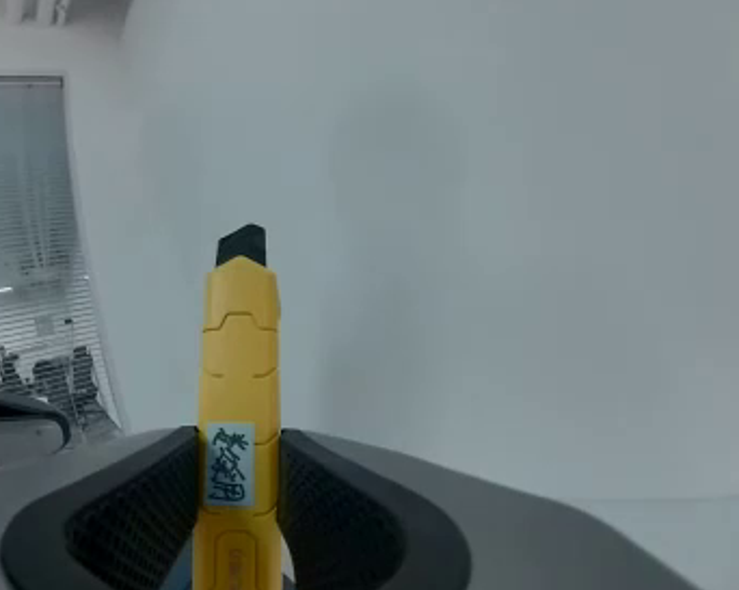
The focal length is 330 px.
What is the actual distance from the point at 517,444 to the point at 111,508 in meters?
0.408

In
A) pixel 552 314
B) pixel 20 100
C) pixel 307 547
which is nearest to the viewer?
pixel 307 547

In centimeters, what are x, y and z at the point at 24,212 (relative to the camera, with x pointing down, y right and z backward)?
(-22.4, -87.5, -51.8)

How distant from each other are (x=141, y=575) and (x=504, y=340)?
0.359 meters

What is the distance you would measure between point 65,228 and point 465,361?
96.9cm

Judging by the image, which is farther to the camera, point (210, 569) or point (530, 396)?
point (530, 396)

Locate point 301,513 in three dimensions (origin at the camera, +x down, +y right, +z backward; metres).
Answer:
(0.069, -0.017, -0.091)

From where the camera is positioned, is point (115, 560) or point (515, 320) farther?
point (515, 320)

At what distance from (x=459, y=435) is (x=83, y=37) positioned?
1456mm

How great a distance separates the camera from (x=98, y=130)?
66.9 centimetres

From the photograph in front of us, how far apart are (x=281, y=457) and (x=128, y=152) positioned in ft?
3.431

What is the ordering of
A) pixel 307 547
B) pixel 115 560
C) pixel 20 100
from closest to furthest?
pixel 115 560, pixel 307 547, pixel 20 100

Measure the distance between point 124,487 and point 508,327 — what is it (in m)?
0.354

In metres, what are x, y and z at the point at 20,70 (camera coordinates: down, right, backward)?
(-0.705, -0.961, -0.468)

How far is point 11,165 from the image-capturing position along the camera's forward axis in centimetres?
48.2

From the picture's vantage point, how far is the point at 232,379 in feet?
0.346

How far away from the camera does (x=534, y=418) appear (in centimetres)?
34.8

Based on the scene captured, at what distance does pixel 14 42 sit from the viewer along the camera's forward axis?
436 mm

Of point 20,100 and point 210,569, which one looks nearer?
point 210,569

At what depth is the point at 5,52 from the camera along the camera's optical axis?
42.2 cm

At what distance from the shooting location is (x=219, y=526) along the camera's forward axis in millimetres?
91

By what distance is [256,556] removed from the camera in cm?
9.4

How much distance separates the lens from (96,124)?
663 millimetres
